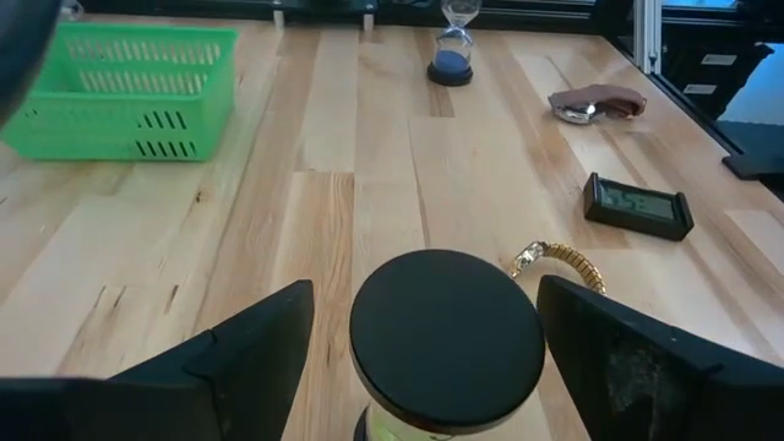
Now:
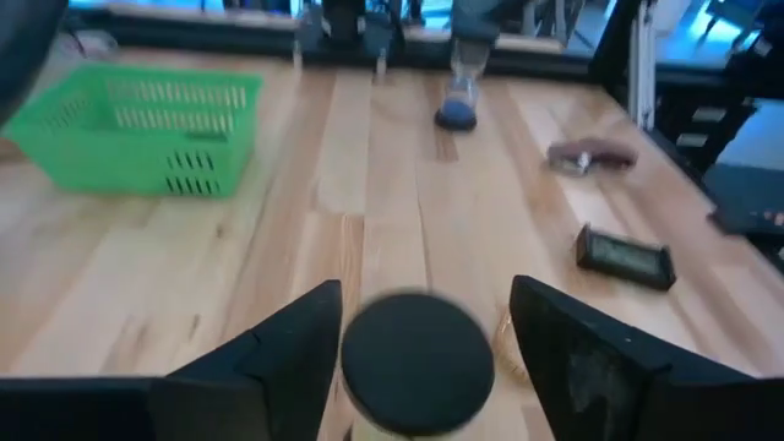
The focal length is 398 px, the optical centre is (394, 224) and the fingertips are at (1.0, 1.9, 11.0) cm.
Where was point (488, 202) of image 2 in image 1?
[487, 156]
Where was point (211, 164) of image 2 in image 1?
[183, 124]
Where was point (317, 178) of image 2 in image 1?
[303, 137]
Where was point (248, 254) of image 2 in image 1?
[229, 219]
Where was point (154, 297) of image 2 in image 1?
[128, 266]
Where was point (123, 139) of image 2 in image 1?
[86, 100]
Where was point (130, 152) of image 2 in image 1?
[92, 111]
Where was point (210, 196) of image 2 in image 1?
[186, 159]
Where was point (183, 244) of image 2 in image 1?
[158, 210]
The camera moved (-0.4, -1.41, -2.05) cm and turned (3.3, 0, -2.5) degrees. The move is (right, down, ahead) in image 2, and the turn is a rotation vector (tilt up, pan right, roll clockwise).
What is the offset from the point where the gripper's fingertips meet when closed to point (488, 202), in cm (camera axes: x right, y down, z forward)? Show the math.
In image 1: (487, 156)
Lens distortion: small
Corrected for the turn = (487, 156) rotated by (-3.3, 0, 2.5) degrees = (489, 183)
Disparity in y = 183 − 202 = -19 px
Pixels from centre = 183 − 224 = -41 px
Depth = (focal length × move down − pixels from centre × move ahead) ÷ disparity = (398 × (-1.41) − (-41) × (-2.05)) ÷ (-19) = (-561.18 − 84.05) ÷ (-19) = -645.23 ÷ (-19) = 34.0 cm
Right of the camera = (x − centre x) × depth ÷ focal length = (488 − 394) × 34.0 ÷ 398 = 8.0 cm
Down from the camera = (y − centre y) × depth ÷ focal length = (202 − 224) × 34.0 ÷ 398 = -1.9 cm
Offset = (right, down, depth) − fingertips = (8.0, -1.9, 34.0) − (1.0, 1.9, 11.0) = (7.0, -3.8, 23.0) cm
Between the fingers? no
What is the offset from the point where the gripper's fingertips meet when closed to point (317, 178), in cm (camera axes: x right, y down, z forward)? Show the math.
In image 1: (303, 137)
Lens distortion: small
Corrected for the turn = (303, 137) rotated by (-3.3, 0, 2.5) degrees = (307, 157)
Disparity in y = 157 − 178 = -21 px
Pixels from centre = 157 − 224 = -67 px
Depth = (focal length × move down − pixels from centre × move ahead) ÷ disparity = (398 × (-1.41) − (-67) × (-2.05)) ÷ (-21) = (-561.18 − 137.35) ÷ (-21) = -698.53 ÷ (-21) = 33.3 cm
Right of the camera = (x − centre x) × depth ÷ focal length = (317 − 394) × 33.3 ÷ 398 = -6.4 cm
Down from the camera = (y − centre y) × depth ÷ focal length = (178 − 224) × 33.3 ÷ 398 = -3.8 cm
Offset = (right, down, depth) − fingertips = (-6.4, -3.8, 33.3) − (1.0, 1.9, 11.0) = (-7.4, -5.7, 22.3) cm
Between the fingers? no
